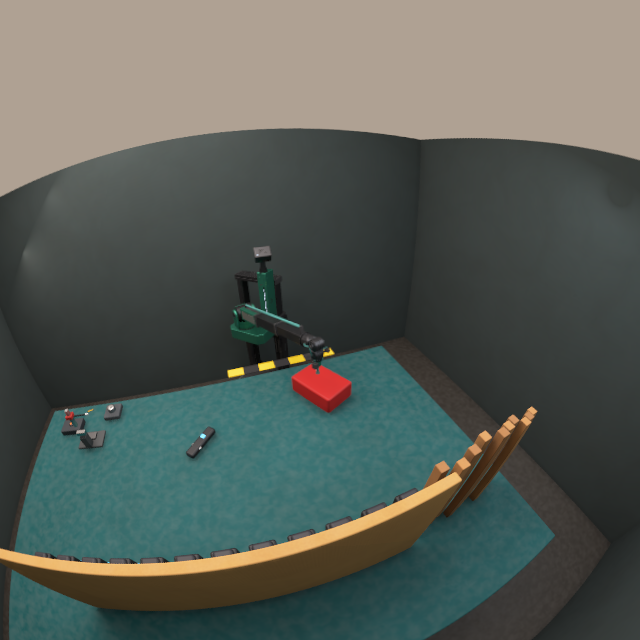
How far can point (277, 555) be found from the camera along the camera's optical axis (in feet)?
1.539

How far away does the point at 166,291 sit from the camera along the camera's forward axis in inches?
95.80

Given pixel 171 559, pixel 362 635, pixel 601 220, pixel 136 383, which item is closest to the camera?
pixel 362 635

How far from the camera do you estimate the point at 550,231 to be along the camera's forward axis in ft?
5.097

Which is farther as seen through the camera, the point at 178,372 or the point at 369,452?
the point at 178,372

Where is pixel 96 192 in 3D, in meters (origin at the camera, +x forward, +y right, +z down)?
(1.778, -1.916, -1.093)

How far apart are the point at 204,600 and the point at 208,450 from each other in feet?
2.878

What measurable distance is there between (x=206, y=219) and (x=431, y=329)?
8.731 ft

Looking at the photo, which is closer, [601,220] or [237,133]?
[601,220]

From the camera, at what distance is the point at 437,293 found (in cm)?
298.4

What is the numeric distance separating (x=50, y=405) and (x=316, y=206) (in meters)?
3.954

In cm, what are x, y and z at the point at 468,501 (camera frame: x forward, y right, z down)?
(106.1, 71.0, 86.8)

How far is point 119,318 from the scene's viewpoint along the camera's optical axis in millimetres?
2352

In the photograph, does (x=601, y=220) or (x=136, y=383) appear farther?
(x=136, y=383)

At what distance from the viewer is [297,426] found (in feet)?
5.123

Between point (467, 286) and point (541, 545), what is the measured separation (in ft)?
7.480

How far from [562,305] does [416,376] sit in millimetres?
1797

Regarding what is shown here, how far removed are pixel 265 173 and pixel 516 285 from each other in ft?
7.665

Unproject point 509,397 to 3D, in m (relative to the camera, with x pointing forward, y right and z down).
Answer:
(2.186, 1.738, 0.711)

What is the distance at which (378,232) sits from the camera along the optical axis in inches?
115.60

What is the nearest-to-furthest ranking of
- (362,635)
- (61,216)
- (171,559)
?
1. (362,635)
2. (171,559)
3. (61,216)

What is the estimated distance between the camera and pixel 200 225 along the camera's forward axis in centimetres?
228.9

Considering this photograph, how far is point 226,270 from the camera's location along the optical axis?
8.417ft
